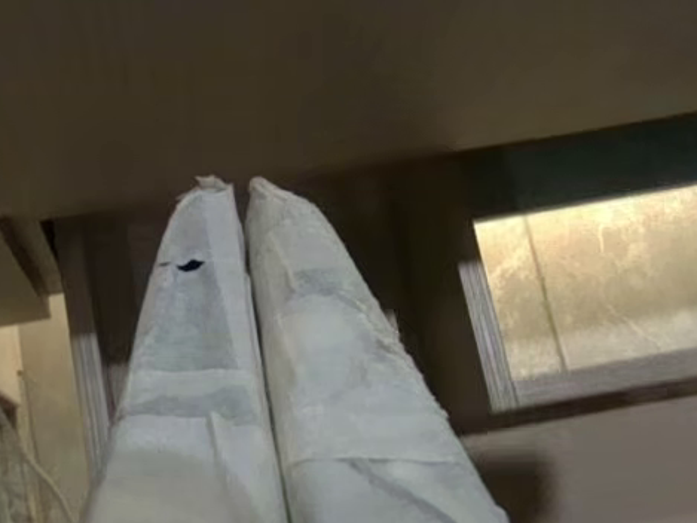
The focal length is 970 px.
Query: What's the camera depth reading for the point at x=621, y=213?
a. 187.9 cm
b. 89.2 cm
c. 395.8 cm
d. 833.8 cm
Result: b.
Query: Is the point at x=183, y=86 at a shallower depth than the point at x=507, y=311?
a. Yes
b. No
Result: a.
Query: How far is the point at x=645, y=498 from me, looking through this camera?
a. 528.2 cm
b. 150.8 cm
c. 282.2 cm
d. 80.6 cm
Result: d.
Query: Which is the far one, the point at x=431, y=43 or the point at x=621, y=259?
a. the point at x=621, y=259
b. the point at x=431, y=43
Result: a.
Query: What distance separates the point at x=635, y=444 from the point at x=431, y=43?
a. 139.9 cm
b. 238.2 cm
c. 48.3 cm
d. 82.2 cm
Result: c.
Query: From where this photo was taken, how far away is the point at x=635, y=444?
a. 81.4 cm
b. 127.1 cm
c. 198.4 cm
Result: a.
